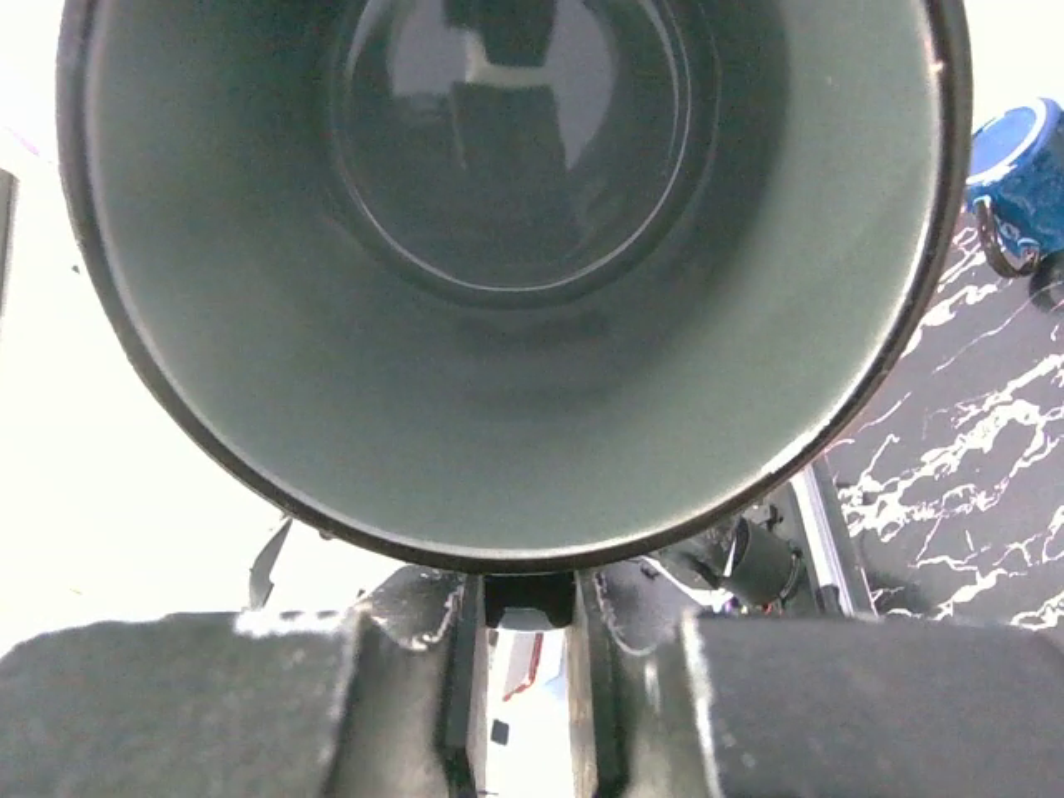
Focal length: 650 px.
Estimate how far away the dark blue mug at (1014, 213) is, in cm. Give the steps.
Actual size: about 12.1 cm
Edge pixels: (1014, 108), (1014, 276)
Size in pixels = 276 - 108 = 168 px
Depth = focal length * actual size / size in pixels = 650 * 12.1 / 168 = 46.8 cm
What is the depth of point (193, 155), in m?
0.093
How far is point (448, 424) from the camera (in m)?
0.108
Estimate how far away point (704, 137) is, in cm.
12.0
